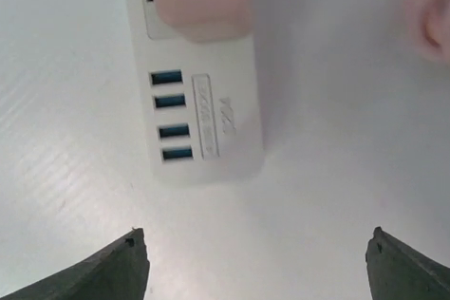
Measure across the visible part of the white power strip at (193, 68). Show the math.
Physical span ≈ 4.7 cm
Edges: (138, 76), (253, 60)
Apparent span = √((253 - 138)² + (76 - 60)²) = 116 px
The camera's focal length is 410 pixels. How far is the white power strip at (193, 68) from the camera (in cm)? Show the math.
Depth = focal length × physical span / apparent span = 410 × 4.7 / 116 = 16.6 cm
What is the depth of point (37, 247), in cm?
21.0
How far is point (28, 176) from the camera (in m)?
0.201
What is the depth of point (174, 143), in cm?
17.0
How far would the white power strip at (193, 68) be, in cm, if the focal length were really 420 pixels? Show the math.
Depth = focal length × physical span / apparent span = 420 × 4.7 / 116 = 17.0 cm
